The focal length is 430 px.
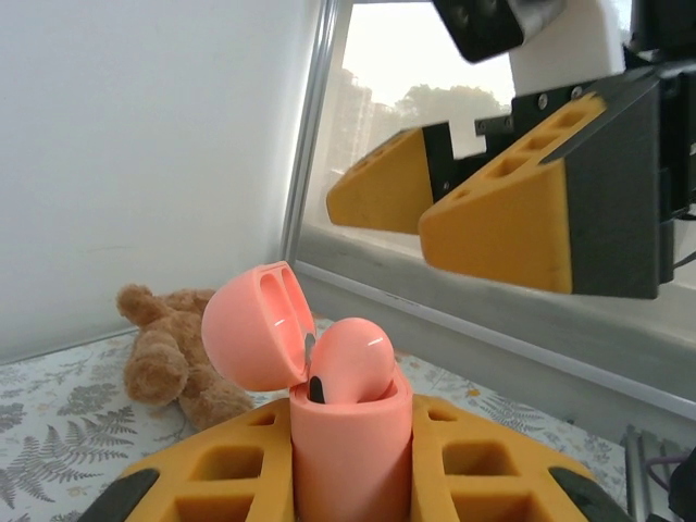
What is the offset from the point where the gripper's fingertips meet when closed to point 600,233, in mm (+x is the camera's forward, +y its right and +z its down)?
(14, 63, -42)

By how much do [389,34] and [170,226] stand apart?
578mm

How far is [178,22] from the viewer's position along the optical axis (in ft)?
2.19

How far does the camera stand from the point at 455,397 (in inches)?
26.95

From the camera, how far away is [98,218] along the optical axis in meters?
0.65

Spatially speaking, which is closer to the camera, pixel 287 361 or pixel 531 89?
pixel 287 361

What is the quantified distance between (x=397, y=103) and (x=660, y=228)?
2.696 feet

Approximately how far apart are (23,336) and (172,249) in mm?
261

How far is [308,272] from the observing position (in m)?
1.04

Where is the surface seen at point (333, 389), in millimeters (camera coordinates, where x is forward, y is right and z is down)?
(69, -2, 21)

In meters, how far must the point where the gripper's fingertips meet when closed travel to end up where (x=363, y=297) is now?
0.89

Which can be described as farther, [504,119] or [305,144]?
[305,144]

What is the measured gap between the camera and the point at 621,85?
0.12 meters

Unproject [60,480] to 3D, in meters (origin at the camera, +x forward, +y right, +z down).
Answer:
(0.397, -0.265, 0.205)

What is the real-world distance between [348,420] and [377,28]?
0.96m

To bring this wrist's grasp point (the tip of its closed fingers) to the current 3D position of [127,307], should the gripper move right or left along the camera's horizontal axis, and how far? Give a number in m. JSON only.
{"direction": "left", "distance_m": 0.277}

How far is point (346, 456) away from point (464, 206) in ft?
0.23

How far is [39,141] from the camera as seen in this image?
1.834 ft

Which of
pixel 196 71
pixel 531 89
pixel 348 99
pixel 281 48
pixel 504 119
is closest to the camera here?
pixel 531 89

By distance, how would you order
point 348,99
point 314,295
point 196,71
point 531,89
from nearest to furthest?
point 531,89 < point 196,71 < point 348,99 < point 314,295

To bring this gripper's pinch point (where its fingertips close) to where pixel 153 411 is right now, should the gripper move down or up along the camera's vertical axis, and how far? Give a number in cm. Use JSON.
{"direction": "down", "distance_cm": 14.6}

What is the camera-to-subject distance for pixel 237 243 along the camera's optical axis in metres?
0.91

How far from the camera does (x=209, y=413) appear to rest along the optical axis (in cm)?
46.3

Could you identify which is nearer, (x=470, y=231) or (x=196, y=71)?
(x=470, y=231)

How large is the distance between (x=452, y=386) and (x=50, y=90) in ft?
2.40

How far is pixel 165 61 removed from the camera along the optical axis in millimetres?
668

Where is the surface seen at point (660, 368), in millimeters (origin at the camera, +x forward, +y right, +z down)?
(707, 529, 178)
